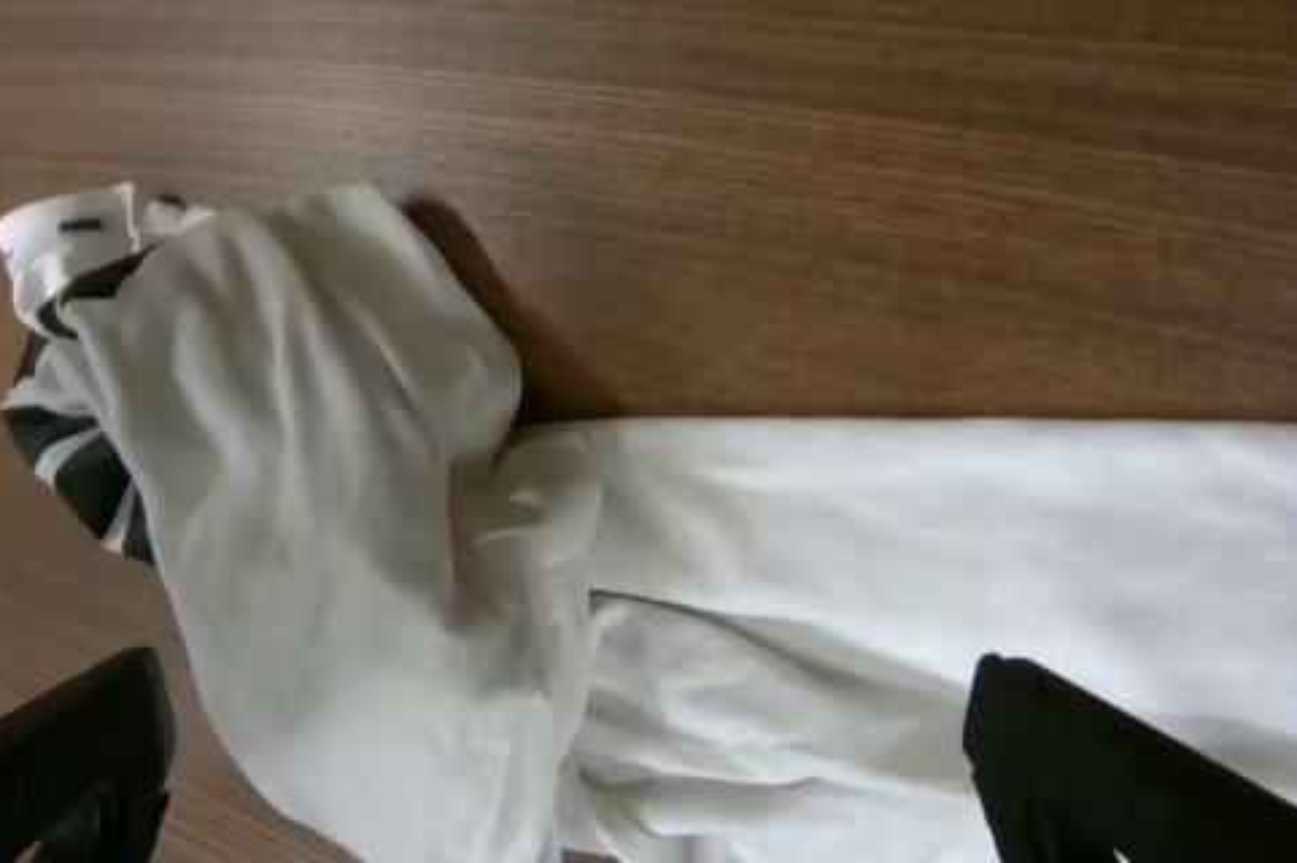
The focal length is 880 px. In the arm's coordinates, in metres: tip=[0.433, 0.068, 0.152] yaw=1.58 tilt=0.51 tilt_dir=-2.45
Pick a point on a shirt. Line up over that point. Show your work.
Shirt: at (815, 597)
Where the gripper would land: (781, 481)
Error right in the picture ≈ 0.010 m
Error up in the picture ≈ -0.032 m
Picture right, in the arm's axes = (cos(yaw), sin(yaw)) = (cos(1.58), sin(1.58)) = (-0.009, 1.000)
Picture up, in the arm's axes = (-sin(yaw), cos(yaw)) = (-1.000, -0.009)
Move = error right × picture right + error up × picture up = 0.010 × (-0.009, 1.000) + (-0.032) × (-1.000, -0.009) = (0.032, 0.010) m
Target = tip + move = (0.433, 0.068) + (0.032, 0.010) = (0.465, 0.078) m
Length of the move = √(0.032² + 0.010²) = 0.034 m
Lined up to begin with (within 0.02 m)? 0.034 ≥ 0.02, so no
